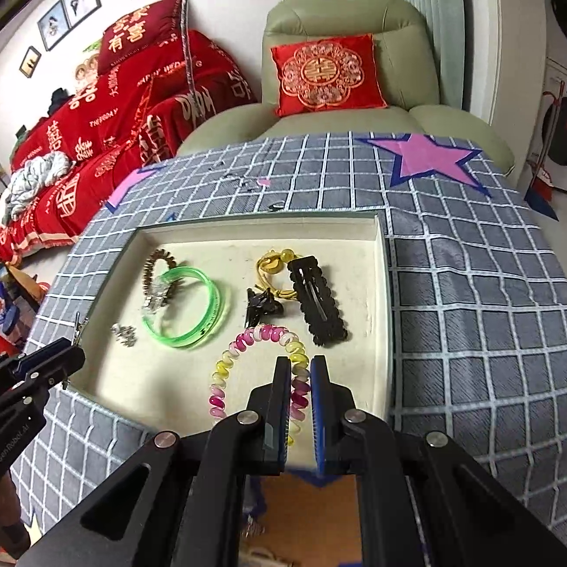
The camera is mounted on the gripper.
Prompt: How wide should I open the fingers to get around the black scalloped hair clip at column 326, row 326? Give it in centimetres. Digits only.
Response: 2.7

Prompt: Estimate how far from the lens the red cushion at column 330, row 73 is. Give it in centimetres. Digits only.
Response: 70.7

